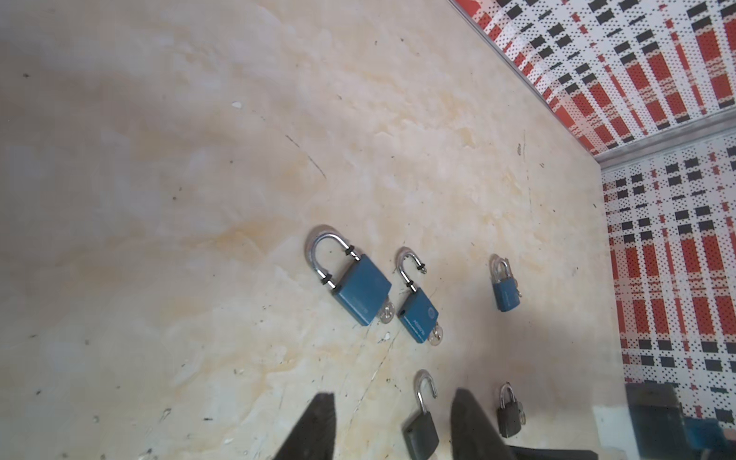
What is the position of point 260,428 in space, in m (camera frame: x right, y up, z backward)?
(-0.072, -0.126, -0.223)

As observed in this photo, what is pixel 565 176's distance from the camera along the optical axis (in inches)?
23.87

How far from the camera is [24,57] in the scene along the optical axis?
0.194 m

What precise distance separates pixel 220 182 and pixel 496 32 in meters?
0.562

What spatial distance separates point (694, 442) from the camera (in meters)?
0.163

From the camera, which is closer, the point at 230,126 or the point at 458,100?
the point at 230,126

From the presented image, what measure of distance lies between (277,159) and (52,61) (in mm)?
134

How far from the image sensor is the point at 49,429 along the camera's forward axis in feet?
0.563

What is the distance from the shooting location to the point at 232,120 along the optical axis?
9.94 inches

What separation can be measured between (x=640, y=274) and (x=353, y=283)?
0.754 m

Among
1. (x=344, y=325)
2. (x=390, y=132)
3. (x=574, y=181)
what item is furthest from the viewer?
(x=574, y=181)

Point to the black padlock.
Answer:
(420, 433)

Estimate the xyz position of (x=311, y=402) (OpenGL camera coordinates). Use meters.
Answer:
(-0.015, -0.045, -0.089)

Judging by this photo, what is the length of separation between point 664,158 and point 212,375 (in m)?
0.960

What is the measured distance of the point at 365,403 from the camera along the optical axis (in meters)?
0.270

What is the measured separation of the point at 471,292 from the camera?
375 mm

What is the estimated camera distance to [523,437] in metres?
0.379

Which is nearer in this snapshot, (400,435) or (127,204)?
(127,204)
